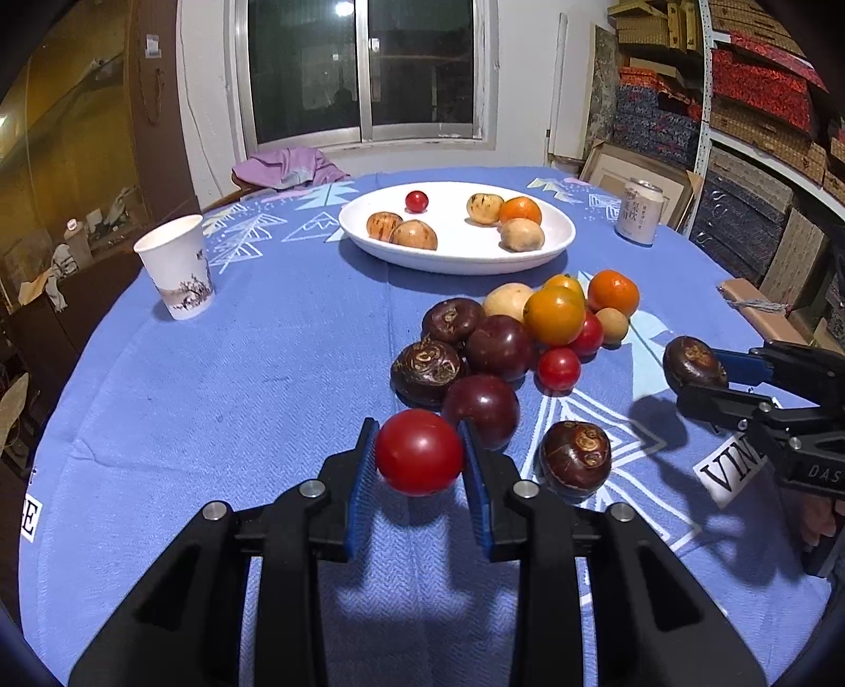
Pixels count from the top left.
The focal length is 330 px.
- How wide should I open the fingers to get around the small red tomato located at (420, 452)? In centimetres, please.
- 2.9 centimetres
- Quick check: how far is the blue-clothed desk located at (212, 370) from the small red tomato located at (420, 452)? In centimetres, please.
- 18.1 centimetres
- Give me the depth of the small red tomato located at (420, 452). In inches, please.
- 3.9 inches
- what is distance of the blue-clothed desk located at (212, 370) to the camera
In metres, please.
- 0.201 metres
